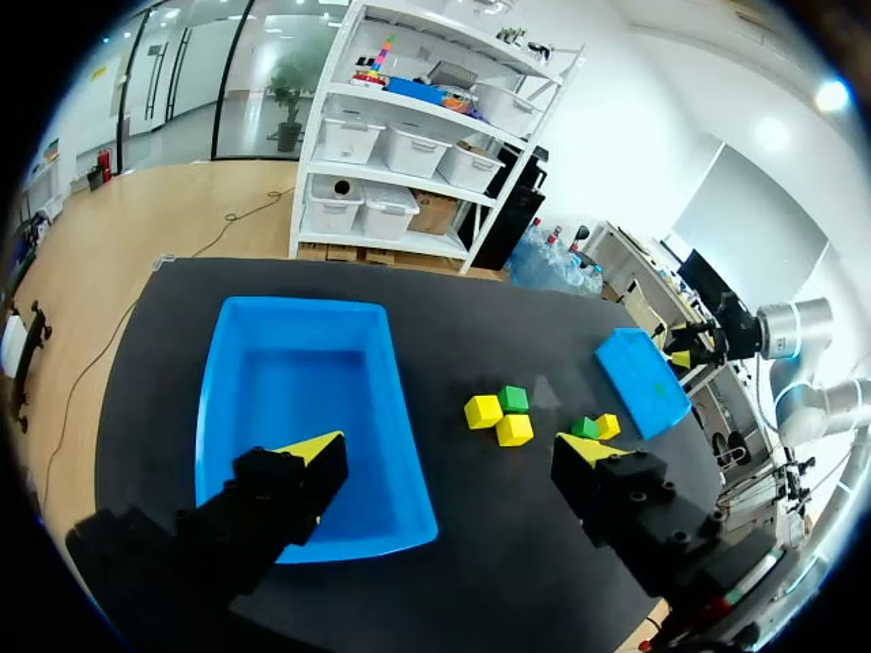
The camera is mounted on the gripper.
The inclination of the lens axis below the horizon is 42°.
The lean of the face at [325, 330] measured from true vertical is 0°.
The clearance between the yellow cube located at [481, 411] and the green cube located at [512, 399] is 0.014 m.
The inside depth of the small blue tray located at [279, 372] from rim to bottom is 0.072 m.
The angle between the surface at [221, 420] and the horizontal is 85°.
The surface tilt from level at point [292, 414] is 0°.
